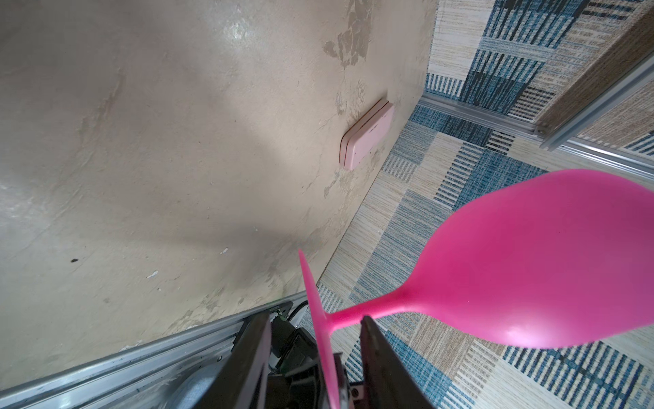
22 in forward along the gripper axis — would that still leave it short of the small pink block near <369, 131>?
no
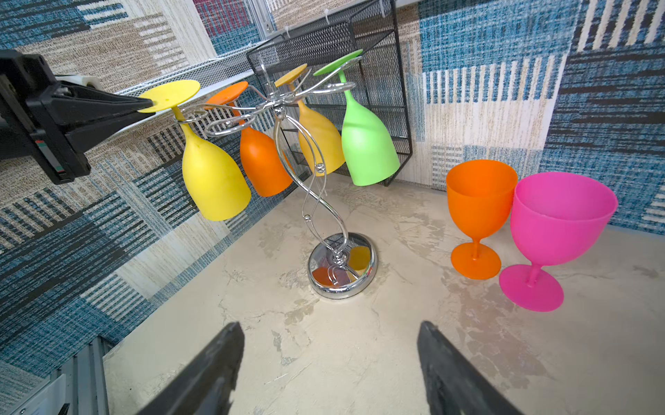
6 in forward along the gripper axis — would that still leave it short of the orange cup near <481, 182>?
yes
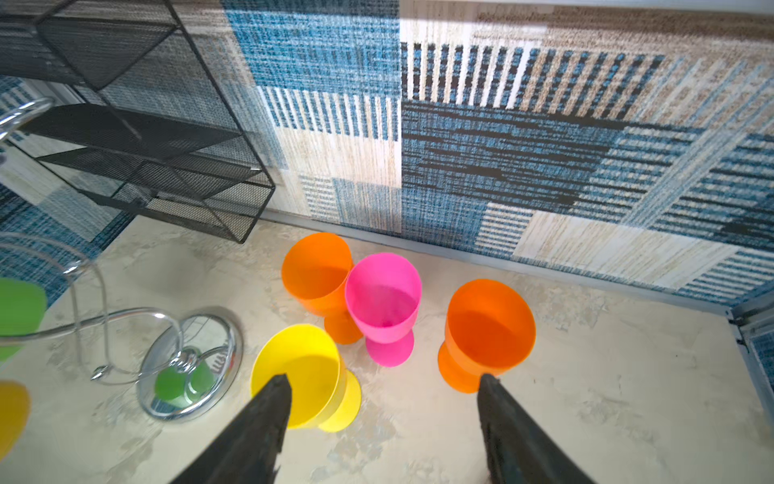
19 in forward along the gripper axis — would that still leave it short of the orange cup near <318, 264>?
no
